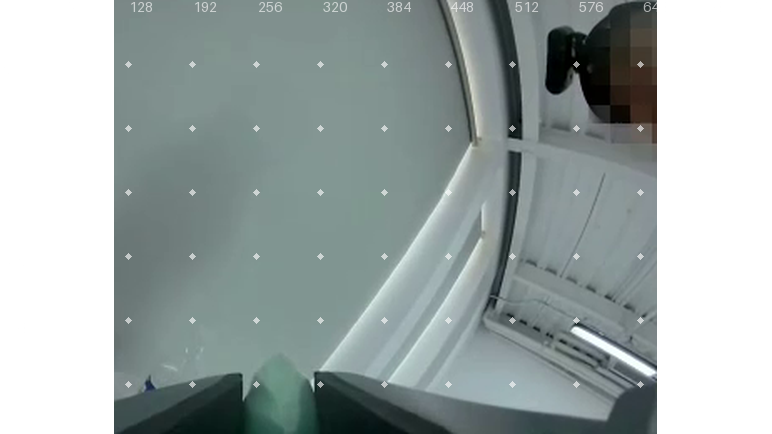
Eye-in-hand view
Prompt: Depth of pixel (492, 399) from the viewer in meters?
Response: Around 2.96 metres.

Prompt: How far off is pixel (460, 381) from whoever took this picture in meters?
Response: Around 3.14 metres.

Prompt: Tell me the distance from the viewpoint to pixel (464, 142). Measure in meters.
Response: Around 1.66 metres.

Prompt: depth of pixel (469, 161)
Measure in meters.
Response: Around 1.69 metres.

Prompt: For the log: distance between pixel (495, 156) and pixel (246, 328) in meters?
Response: Around 1.72 metres.

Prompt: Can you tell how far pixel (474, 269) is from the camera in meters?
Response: Around 2.30 metres.

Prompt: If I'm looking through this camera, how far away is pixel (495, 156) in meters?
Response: Around 1.72 metres.

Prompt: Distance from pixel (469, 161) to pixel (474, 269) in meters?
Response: Around 1.03 metres.

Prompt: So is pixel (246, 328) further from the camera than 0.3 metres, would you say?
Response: Yes.

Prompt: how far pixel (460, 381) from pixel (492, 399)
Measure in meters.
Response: Around 0.49 metres.

